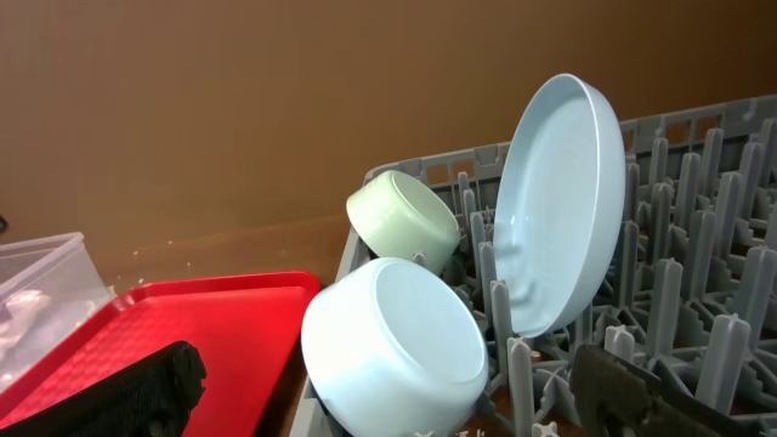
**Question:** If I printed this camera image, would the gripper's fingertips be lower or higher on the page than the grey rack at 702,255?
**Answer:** lower

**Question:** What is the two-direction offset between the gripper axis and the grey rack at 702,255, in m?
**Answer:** 0.241 meters to the right, 0.079 meters down

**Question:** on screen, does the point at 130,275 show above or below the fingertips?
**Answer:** above

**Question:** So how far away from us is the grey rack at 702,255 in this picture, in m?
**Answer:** approx. 0.298 meters

